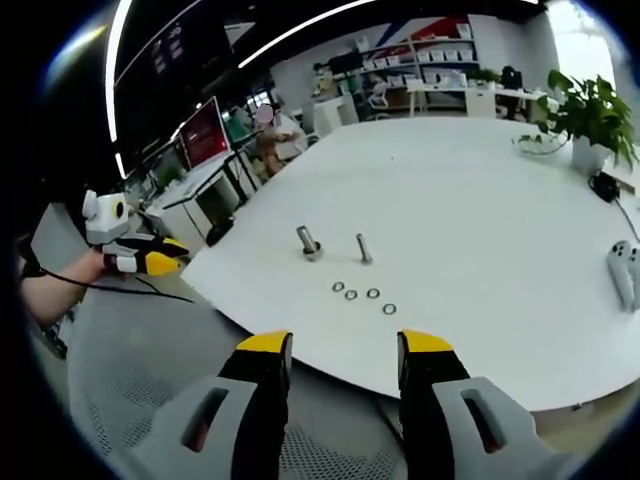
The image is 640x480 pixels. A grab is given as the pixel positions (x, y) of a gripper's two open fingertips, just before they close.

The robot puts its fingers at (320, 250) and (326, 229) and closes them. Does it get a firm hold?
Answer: No

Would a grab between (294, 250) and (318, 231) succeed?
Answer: Yes

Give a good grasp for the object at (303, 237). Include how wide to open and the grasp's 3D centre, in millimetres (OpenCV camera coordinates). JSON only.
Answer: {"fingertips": [[292, 249], [323, 234]], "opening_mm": 62, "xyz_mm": [-50, 3, 375]}

